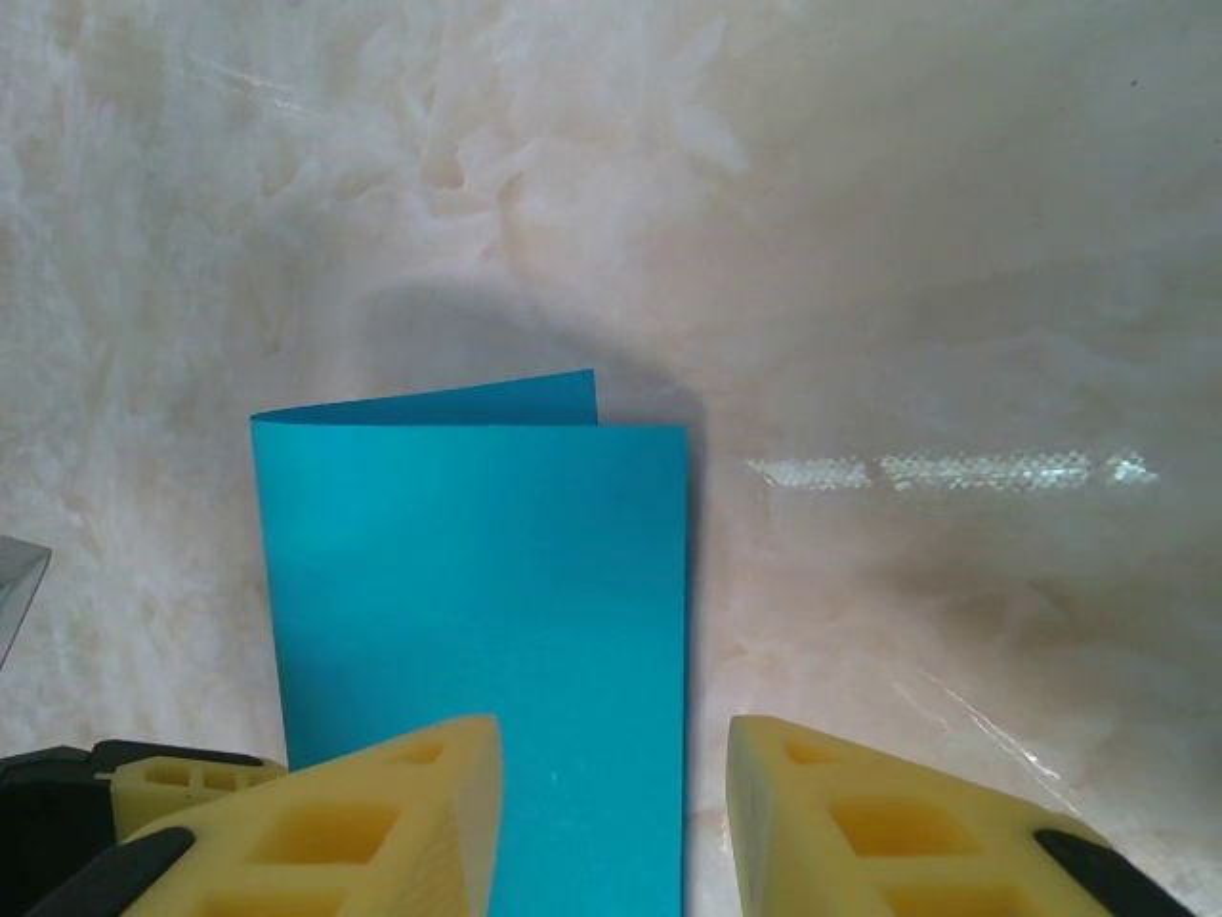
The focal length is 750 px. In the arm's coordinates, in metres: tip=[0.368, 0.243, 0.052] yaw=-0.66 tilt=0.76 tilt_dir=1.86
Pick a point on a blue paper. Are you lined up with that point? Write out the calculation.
Blue paper: pixel (461, 572)
Where the gripper would land if lowered straight down: (775, 664)
Error right in the picture ≈ -0.055 m
Error up in the picture ≈ 0.014 m
Picture right, in the arm's axes = (cos(yaw), sin(yaw)) = (cos(-0.66), sin(-0.66)) = (0.790, -0.613)
Picture up, in the arm's axes = (-sin(yaw), cos(yaw)) = (0.613, 0.790)
Move = error right · picture right + error up · picture up = -0.055 · (0.790, -0.613) + 0.014 · (0.613, 0.790) = (-0.035, 0.045) m
Target = tip + move = (0.368, 0.243) + (-0.035, 0.045) = (0.333, 0.288) m
Distance to move = √((-0.035)² + 0.045²) = 0.057 m
Lined up (within 0.02 m)? 0.057 ≥ 0.02, so no
